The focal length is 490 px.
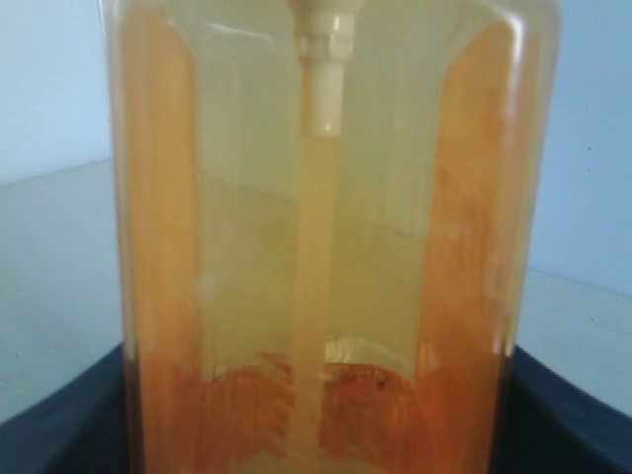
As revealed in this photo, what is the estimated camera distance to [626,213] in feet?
1.200

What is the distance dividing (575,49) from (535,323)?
0.648 ft

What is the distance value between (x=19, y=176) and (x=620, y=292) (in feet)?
2.355

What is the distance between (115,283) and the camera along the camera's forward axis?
0.414 m

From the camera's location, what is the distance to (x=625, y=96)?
0.342 metres

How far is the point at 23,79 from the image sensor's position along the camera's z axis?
0.643 m

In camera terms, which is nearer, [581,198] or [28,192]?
[581,198]

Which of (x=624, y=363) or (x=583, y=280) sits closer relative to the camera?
(x=624, y=363)

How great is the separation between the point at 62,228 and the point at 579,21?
51.5 centimetres

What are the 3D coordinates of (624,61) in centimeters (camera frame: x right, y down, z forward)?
(21.2, -10.7, 33.5)

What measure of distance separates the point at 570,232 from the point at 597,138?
0.078 metres

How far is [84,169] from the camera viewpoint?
0.750 meters

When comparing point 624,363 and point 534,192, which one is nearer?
point 624,363

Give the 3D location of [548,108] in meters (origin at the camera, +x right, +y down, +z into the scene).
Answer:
(0.178, -0.083, 0.374)

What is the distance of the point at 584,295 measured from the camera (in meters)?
0.383

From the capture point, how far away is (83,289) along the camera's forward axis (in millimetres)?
405

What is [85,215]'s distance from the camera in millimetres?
565

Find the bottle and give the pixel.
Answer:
[316, 247]
